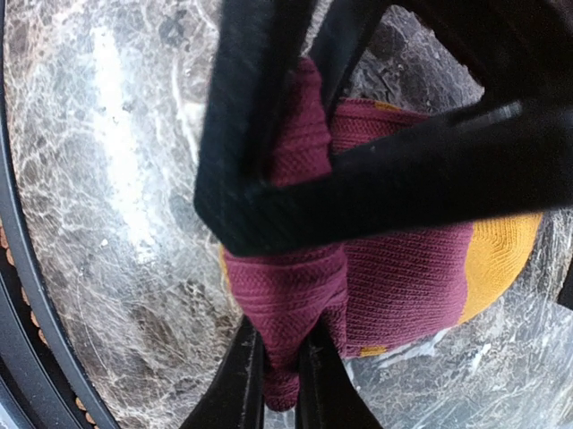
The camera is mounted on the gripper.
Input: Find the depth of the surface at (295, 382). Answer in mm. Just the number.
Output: 71
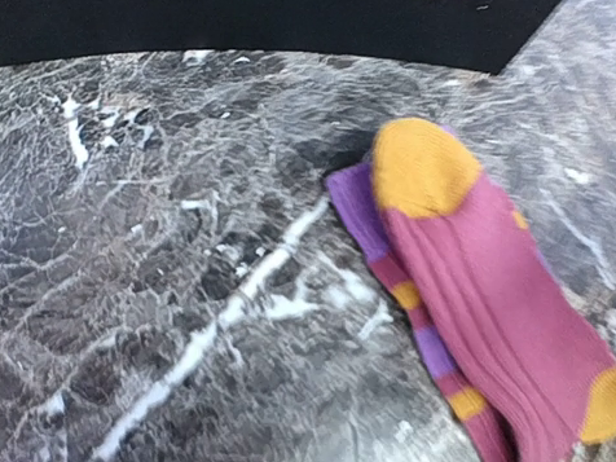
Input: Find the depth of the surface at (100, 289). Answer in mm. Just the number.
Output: 155
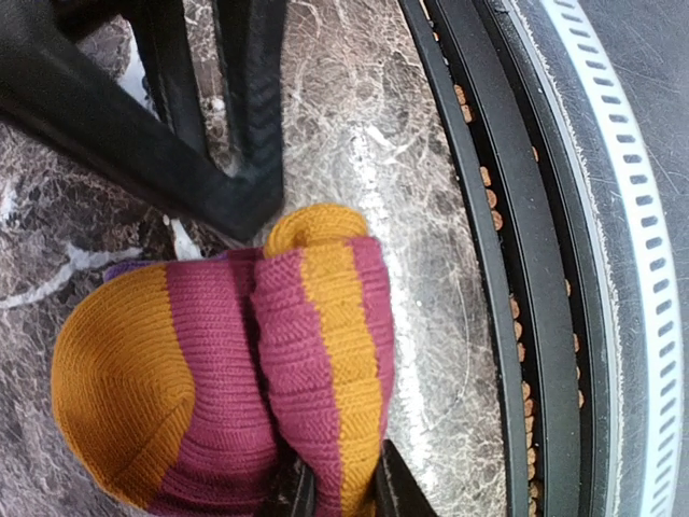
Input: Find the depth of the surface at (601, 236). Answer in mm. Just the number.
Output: 129
